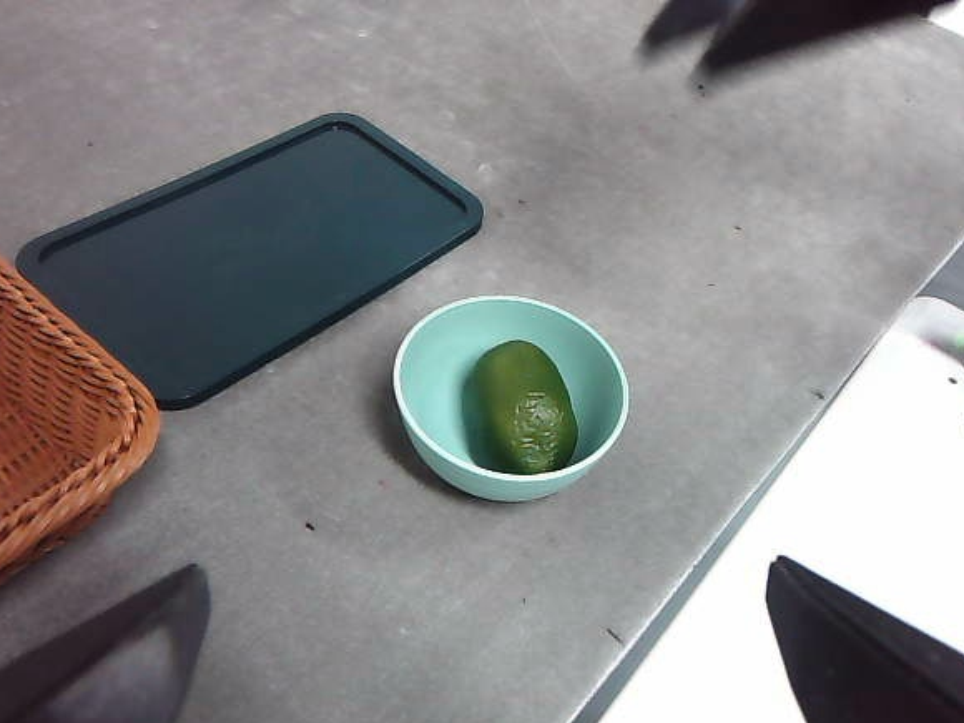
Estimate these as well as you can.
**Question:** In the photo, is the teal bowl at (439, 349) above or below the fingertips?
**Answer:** The teal bowl at (439, 349) appears above the fingertips in the photo.

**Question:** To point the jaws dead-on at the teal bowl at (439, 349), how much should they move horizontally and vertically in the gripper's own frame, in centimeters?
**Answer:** It's 3.0 cm to the left and 4.9 cm down.

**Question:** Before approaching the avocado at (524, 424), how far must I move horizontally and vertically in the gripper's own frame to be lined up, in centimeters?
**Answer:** The in-plane displacement from the gripper axis to the avocado at (524, 424) amounts to 1.6 cm to the right and 7.3 cm down.

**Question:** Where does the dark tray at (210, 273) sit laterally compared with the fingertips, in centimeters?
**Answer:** 17.7 cm to the left, roughly.

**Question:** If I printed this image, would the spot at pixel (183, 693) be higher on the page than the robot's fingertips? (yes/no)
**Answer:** No.

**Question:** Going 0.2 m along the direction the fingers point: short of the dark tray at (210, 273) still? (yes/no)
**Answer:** Yes.

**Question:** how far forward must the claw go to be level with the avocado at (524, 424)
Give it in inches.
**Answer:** 9.7 in more.

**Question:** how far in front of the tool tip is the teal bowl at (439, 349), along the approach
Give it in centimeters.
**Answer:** The teal bowl at (439, 349): 29.4 cm.

